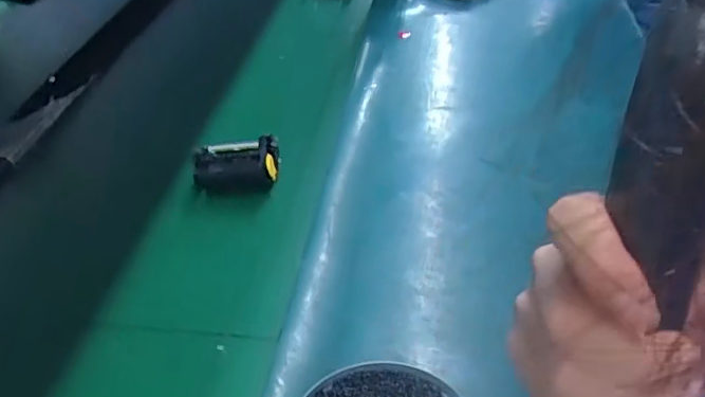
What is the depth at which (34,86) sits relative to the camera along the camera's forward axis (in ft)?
3.442

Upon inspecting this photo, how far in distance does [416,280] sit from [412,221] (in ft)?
0.230

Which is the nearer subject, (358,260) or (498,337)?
(498,337)

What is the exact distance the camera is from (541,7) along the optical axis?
88.9cm

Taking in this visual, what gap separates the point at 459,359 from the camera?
389 millimetres

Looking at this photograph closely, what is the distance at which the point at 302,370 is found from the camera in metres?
0.372

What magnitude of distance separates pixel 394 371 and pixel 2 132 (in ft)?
1.502

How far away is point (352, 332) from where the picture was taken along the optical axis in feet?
1.324

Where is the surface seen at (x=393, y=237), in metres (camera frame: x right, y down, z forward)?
(0.036, 0.034, 0.489)

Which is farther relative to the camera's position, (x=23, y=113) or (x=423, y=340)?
(x=23, y=113)

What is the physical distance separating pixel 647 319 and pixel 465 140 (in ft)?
1.419

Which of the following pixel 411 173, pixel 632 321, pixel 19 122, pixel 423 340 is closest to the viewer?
pixel 632 321

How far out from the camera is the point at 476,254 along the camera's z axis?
473 millimetres

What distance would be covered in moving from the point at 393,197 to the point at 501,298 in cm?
13.7

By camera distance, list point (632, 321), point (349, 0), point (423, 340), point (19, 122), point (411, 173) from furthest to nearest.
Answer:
point (349, 0), point (19, 122), point (411, 173), point (423, 340), point (632, 321)

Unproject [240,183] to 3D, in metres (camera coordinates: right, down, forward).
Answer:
(-0.099, -0.011, 0.544)

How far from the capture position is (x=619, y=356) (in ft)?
0.620

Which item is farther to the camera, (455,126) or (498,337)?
(455,126)

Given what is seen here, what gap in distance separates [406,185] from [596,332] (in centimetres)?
35.3

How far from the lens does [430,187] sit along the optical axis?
53.8 centimetres

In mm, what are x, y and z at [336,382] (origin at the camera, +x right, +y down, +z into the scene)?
(-9, 114, 356)

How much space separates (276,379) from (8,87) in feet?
2.901

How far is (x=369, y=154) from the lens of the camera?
0.562 metres
